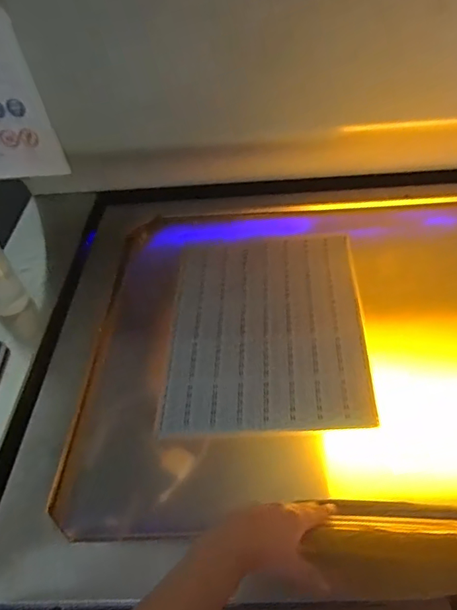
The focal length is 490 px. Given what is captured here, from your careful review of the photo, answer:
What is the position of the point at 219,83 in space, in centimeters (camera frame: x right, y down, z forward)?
(-1.1, -33.0, 76.6)

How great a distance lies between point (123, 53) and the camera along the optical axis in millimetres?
751

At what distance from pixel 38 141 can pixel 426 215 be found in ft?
2.966

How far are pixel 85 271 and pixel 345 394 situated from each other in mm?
572

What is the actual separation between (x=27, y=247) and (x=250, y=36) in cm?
66.5

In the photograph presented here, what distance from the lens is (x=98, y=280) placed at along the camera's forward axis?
1.006 metres

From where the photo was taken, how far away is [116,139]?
2.770 feet

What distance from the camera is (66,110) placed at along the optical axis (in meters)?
0.828

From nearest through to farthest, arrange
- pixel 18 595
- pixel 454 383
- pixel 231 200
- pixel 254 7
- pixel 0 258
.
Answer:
pixel 18 595 → pixel 254 7 → pixel 0 258 → pixel 454 383 → pixel 231 200

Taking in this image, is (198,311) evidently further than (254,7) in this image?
Yes

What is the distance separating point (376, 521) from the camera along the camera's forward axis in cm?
52.7

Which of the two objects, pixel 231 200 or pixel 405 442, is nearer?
pixel 405 442

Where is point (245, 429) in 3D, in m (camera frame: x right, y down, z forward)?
(0.028, 0.198, 0.751)

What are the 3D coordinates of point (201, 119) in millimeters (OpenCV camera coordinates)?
(-39, -288, 798)

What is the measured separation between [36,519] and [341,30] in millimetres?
805

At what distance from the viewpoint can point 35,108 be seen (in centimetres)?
83.9

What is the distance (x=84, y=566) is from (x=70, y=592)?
0.031m

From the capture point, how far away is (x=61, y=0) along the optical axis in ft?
2.369

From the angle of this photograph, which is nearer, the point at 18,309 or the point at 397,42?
the point at 397,42

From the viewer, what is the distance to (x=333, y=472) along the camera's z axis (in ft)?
3.393

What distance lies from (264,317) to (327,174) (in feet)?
1.402

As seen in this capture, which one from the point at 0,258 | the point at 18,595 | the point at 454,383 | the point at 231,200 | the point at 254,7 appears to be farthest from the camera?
the point at 231,200

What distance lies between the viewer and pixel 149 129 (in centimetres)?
81.1
